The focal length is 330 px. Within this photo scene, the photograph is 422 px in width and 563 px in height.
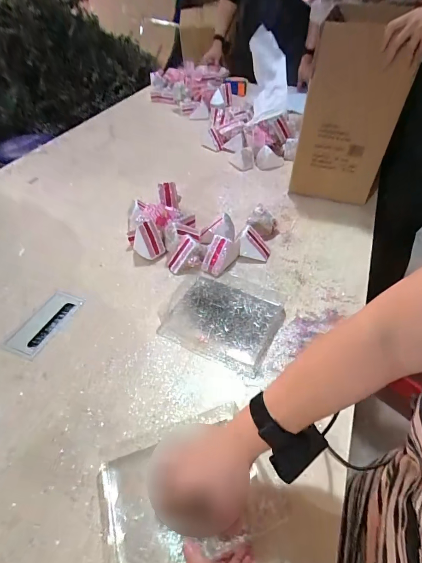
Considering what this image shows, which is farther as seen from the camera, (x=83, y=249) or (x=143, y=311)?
(x=83, y=249)

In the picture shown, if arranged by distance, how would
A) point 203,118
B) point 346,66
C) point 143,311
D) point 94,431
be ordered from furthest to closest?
point 203,118 → point 346,66 → point 143,311 → point 94,431

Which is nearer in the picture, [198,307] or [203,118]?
[198,307]

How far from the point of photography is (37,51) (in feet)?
7.294

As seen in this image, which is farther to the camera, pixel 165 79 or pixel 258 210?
pixel 165 79

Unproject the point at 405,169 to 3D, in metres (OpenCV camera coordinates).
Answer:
(0.585, -0.338, 1.004)

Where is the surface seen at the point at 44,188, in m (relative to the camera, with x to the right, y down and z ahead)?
(-0.537, -0.301, 1.074)

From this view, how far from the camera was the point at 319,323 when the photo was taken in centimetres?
67.2

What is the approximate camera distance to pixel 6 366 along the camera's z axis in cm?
59.9

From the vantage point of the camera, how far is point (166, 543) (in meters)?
0.416

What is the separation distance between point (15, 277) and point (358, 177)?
91.1 cm

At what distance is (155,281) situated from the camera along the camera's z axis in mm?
747

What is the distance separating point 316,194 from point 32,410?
0.863m

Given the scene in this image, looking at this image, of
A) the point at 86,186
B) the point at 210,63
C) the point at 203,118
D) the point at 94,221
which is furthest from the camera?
the point at 210,63

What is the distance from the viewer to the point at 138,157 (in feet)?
4.051

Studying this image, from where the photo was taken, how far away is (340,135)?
861mm

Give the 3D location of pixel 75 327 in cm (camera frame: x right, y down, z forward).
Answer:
(-26.7, 9.0, 65.6)

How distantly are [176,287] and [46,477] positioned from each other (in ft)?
1.332

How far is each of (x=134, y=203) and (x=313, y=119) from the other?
0.506 m

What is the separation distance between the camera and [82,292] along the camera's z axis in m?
0.723

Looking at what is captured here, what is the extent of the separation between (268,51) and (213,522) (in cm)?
143.2

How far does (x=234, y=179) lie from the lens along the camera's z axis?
1.072m

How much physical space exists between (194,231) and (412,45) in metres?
0.609
